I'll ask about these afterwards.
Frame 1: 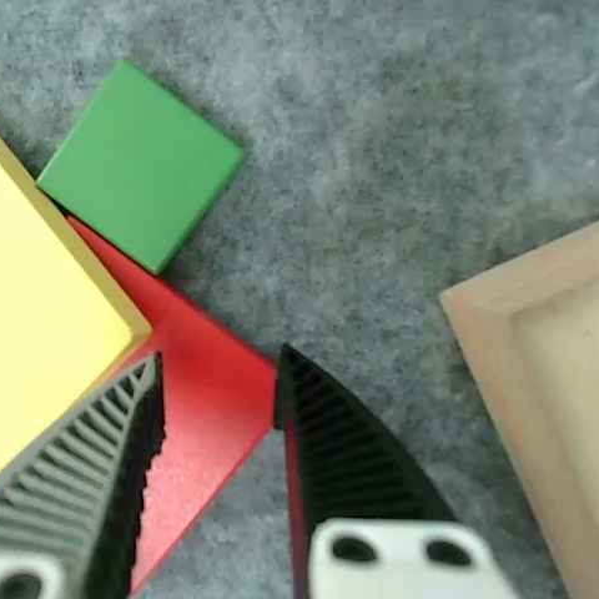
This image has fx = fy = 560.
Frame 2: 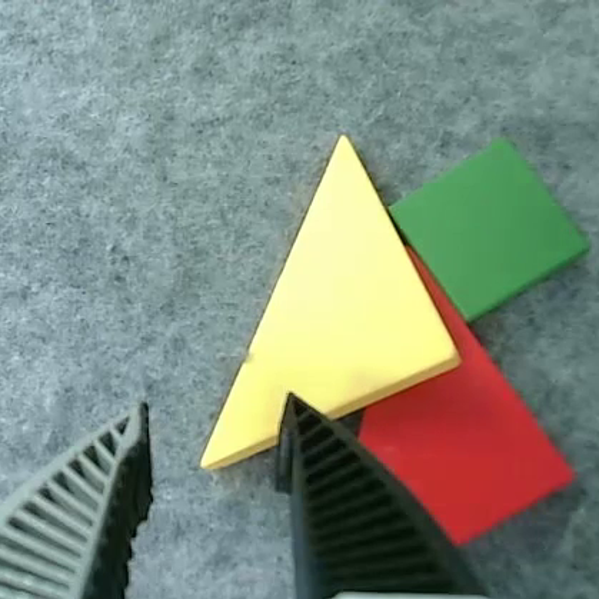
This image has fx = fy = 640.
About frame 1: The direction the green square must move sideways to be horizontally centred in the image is right.
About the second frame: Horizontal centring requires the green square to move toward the left.
